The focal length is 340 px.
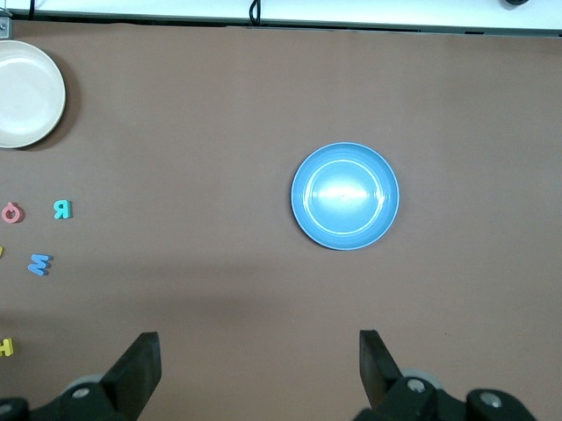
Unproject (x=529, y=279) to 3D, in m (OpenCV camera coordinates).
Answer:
(0.470, 0.128, 0.640)

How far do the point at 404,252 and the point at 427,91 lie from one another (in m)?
0.310

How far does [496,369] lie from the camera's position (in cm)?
63.5

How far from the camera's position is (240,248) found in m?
0.637

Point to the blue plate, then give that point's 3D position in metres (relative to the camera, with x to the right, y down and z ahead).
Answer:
[344,196], at (0.115, -0.030, 0.636)

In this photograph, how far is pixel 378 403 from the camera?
4.45 inches

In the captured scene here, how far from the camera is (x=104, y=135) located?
640 mm

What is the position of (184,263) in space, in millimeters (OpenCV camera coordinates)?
(-184, 97, 636)

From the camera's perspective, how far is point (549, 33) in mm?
656

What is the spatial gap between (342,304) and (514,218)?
367 mm

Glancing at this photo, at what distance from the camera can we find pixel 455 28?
65.2 centimetres

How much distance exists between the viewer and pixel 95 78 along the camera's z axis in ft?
2.108

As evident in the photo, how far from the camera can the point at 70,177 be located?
638 millimetres

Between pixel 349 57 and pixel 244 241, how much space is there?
40.4 cm

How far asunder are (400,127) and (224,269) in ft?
1.408
